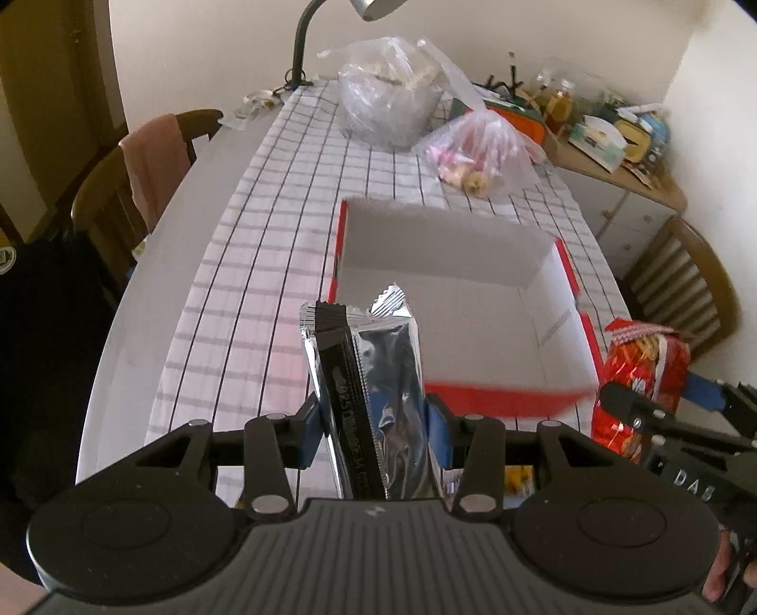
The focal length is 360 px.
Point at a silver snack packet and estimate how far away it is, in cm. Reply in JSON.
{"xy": [364, 359], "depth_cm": 13.6}
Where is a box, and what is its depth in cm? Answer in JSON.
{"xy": [508, 344], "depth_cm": 42.3}
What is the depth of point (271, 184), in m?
0.54
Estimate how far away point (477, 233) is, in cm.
40.6
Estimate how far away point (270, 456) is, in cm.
7.7
